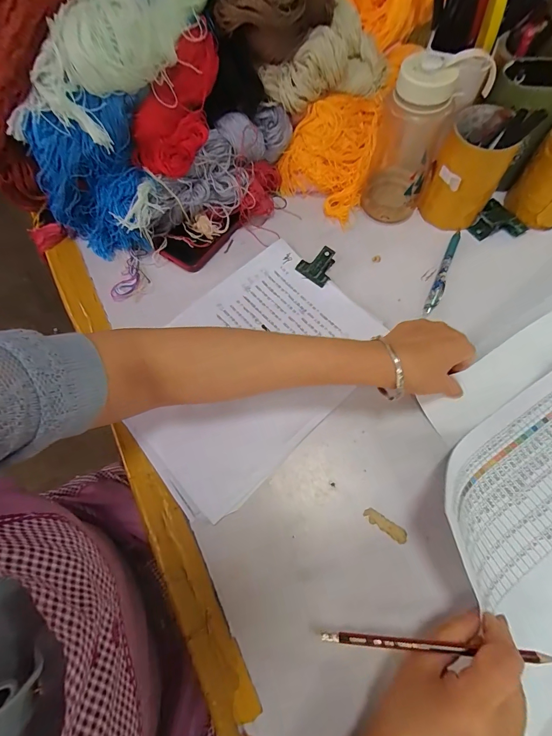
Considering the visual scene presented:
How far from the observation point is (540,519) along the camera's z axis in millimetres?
359

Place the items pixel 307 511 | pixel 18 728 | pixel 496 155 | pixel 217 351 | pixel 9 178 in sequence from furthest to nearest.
pixel 9 178, pixel 496 155, pixel 307 511, pixel 217 351, pixel 18 728

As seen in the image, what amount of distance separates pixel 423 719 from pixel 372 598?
0.093m

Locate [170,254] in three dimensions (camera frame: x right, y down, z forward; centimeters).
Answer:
(-14.8, -16.0, 49.4)

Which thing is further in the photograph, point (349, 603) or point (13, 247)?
point (13, 247)

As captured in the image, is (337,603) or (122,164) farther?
(122,164)

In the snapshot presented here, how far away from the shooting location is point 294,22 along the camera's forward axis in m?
0.431

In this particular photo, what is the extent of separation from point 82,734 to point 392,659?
0.248 meters

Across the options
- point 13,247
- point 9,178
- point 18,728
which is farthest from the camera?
point 13,247

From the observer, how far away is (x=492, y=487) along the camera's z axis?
1.220 ft

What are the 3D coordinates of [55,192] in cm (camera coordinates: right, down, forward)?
(-29.1, -23.3, 46.7)

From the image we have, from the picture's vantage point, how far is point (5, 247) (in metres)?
1.395

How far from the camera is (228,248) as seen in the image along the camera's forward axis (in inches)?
19.99

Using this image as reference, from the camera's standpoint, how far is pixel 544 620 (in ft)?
1.074

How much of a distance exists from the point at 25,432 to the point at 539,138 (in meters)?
0.650

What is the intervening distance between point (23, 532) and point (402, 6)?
820 mm

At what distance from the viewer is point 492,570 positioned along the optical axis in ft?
1.117

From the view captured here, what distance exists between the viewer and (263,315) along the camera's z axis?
0.464 m

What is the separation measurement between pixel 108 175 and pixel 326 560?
527 millimetres

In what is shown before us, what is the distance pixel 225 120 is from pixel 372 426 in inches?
17.47

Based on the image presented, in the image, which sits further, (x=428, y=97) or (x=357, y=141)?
(x=357, y=141)

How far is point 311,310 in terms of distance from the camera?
46.2 centimetres

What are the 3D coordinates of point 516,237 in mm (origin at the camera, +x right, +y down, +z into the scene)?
(338, -183, 495)
